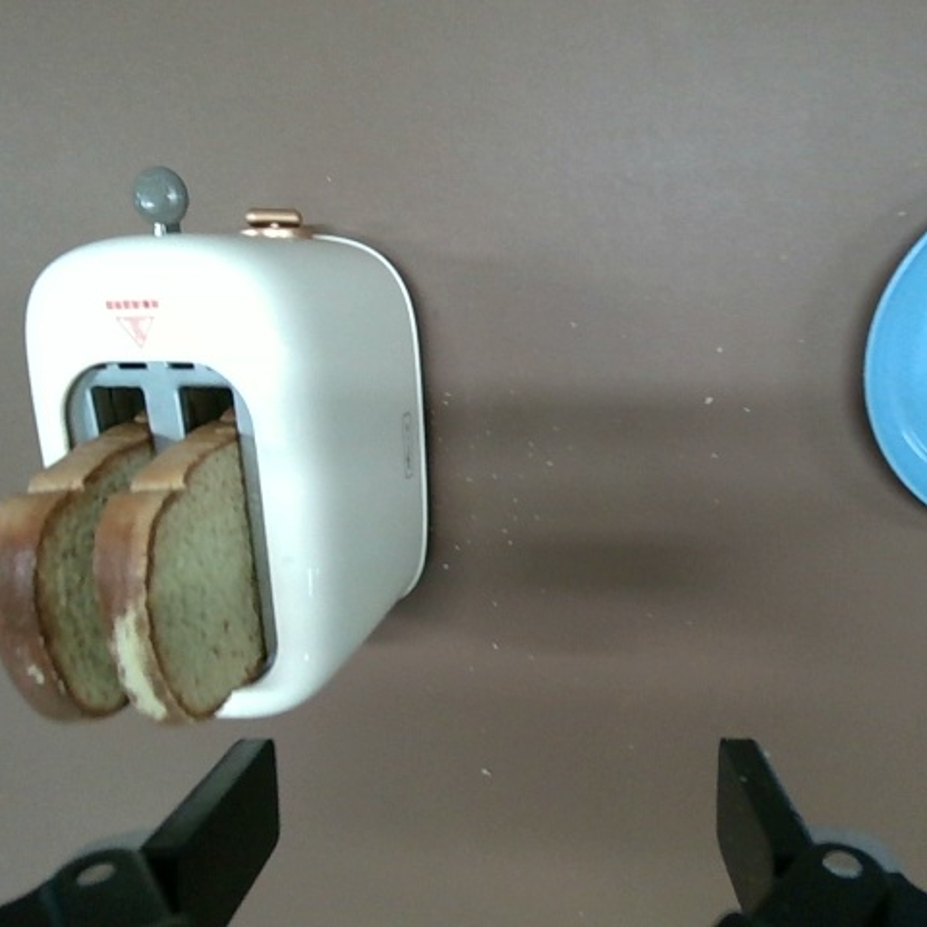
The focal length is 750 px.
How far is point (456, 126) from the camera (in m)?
0.417
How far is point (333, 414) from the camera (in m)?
0.330
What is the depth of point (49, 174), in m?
0.457
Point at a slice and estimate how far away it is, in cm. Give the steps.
Location: (41, 597)
Edge pixels: (44, 713), (73, 450)
Span in the image = sqrt((73 - 44)**2 + (713 - 450)**2) = 265 px
Real span ~ 10.1 cm
Distance from the camera = focal length * real span / span in the image = 750 * 10.1 / 265 = 28.6 cm
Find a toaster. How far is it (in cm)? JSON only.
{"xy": [280, 323], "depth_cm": 30.1}
